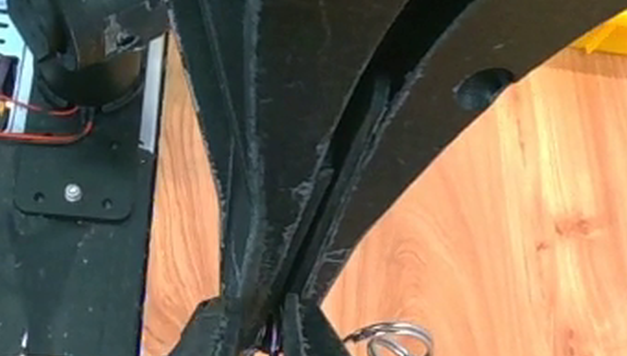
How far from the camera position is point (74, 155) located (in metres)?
0.482

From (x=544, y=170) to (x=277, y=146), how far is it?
0.473m

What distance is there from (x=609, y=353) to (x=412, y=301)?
13.3 centimetres

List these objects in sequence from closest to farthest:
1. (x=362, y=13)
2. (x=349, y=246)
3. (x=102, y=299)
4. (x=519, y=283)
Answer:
1. (x=362, y=13)
2. (x=349, y=246)
3. (x=102, y=299)
4. (x=519, y=283)

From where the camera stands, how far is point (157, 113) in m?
0.513

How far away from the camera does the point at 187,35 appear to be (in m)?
0.157

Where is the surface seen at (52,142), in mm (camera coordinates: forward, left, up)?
(480, 161, 22)

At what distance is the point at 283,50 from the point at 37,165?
0.405 m

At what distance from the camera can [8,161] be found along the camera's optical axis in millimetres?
473

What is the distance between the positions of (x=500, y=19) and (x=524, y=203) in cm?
46.5

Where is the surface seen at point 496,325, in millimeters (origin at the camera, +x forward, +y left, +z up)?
(503, -115, -93)

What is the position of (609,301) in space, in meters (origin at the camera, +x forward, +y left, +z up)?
(0.529, -0.193, -0.082)

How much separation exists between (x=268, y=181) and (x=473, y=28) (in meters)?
0.041

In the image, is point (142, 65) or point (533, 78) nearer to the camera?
point (142, 65)

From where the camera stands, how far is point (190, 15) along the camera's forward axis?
0.507ft

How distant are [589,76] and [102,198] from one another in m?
0.369

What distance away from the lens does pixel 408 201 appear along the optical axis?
0.527 meters

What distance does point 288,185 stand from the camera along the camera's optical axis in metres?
0.126

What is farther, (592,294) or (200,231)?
(592,294)

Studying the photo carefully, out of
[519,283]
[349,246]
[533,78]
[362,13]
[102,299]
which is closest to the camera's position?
[362,13]

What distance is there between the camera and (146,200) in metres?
0.483

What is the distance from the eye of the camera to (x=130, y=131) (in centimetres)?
49.7

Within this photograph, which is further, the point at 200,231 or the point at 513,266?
the point at 513,266
